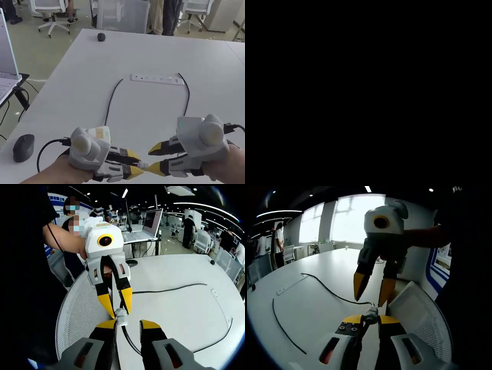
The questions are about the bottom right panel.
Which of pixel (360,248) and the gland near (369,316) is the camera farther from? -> Pixel (360,248).
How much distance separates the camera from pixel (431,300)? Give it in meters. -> Roughly 0.183 m.
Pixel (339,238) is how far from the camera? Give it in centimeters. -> 249.9 cm or so.
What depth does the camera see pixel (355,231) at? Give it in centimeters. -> 229.6 cm from the camera.
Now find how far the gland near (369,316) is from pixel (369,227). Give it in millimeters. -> About 154 mm apart.
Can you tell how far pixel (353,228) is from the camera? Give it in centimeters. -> I'd say 226.4 cm.
